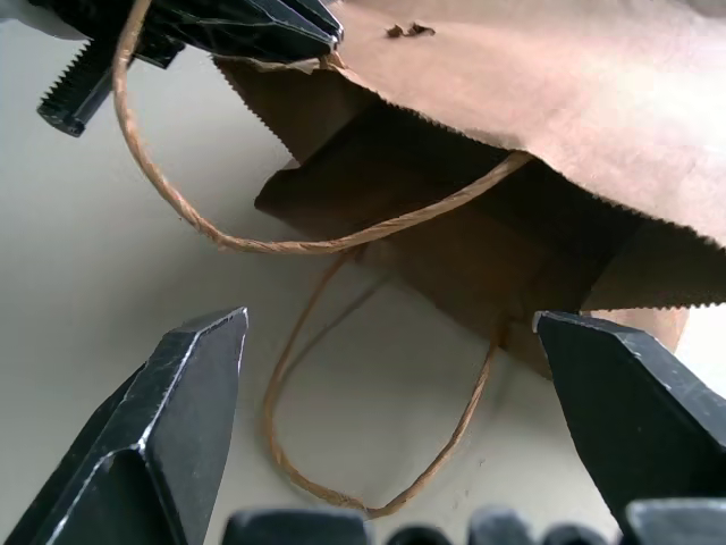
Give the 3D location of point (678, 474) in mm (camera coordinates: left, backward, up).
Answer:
(-46, -63, -28)

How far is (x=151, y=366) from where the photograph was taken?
0.07 metres

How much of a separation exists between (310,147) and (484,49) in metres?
0.08

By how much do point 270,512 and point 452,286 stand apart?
0.15 m

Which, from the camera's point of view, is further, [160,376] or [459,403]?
[459,403]

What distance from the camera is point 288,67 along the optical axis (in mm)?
149

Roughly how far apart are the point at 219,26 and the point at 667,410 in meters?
0.15

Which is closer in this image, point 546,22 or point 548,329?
point 548,329

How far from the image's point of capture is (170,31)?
15.0 cm

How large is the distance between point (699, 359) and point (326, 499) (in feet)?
0.48

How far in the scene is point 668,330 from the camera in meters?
0.17

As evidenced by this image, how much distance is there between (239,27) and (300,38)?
0.02 m

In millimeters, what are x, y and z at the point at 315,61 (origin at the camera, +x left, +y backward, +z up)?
(13, -144, 68)

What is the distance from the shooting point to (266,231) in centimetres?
21.9

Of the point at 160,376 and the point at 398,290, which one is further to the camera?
the point at 398,290

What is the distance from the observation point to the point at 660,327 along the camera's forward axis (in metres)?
0.17

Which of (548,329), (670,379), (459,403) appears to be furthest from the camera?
(459,403)

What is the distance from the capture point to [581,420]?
84mm

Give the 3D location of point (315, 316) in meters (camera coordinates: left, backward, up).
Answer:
(0.017, -0.190, -0.018)

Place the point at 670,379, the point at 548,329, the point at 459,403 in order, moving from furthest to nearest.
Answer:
1. the point at 459,403
2. the point at 548,329
3. the point at 670,379

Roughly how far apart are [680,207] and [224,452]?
0.11 m

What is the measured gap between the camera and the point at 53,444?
16.2 cm

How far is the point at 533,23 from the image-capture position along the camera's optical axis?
0.18m
